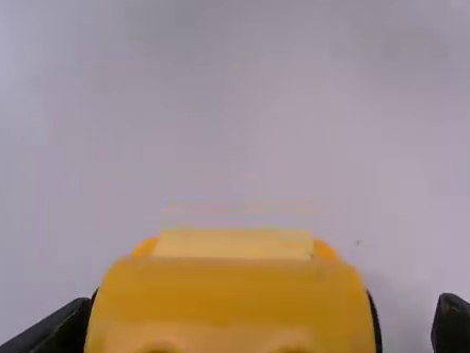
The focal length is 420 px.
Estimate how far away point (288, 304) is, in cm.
6.5
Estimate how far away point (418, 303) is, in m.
0.12
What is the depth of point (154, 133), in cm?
15.0
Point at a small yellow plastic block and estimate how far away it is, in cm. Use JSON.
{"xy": [215, 324], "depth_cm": 6.2}
